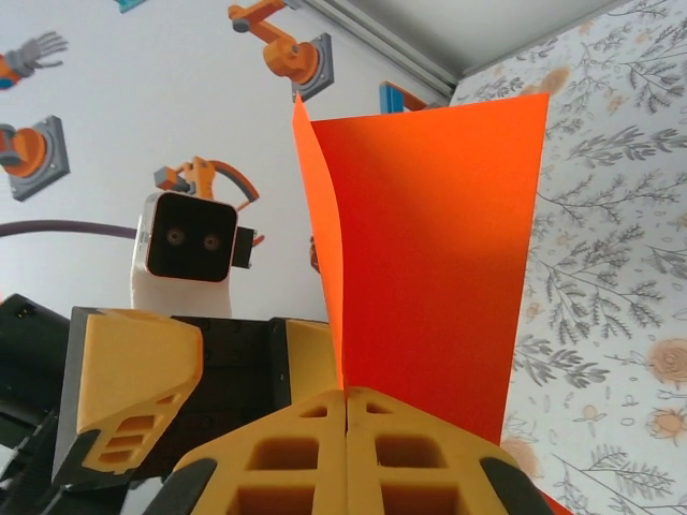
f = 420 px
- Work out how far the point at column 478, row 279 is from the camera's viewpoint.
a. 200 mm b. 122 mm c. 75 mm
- b
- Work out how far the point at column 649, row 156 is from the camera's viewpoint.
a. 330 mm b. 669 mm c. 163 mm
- a
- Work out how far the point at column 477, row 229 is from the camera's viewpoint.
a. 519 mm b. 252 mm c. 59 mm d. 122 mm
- d
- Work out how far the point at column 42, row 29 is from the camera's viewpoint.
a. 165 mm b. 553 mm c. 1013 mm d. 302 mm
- b
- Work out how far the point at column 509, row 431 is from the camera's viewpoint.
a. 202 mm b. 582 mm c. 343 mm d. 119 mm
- c
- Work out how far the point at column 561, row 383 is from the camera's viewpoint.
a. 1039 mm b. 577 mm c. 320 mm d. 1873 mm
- c
